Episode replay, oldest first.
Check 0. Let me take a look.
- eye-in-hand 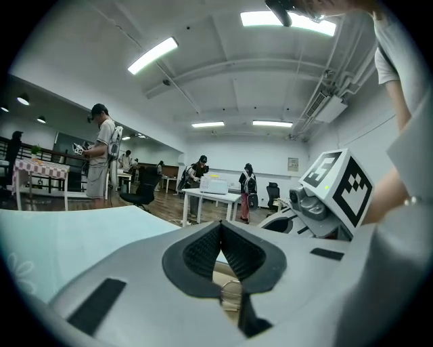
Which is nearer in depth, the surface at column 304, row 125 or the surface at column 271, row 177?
the surface at column 304, row 125
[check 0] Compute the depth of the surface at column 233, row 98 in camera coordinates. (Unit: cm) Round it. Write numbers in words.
two hundred sixty-three centimetres
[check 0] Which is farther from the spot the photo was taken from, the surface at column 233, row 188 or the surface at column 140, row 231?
the surface at column 233, row 188
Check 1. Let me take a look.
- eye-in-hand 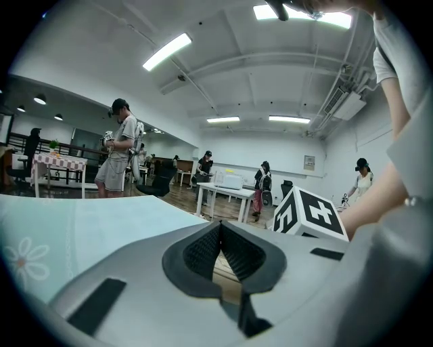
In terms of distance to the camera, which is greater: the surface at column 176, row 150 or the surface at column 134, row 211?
the surface at column 176, row 150
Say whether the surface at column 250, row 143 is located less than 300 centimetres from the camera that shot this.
no
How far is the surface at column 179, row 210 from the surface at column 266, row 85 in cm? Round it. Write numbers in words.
three hundred twenty-four centimetres
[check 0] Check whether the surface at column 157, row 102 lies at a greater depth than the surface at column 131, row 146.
no
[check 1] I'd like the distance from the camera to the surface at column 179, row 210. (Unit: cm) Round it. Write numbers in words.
forty-seven centimetres
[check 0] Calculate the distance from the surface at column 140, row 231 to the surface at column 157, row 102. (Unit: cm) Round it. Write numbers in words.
four hundred nineteen centimetres
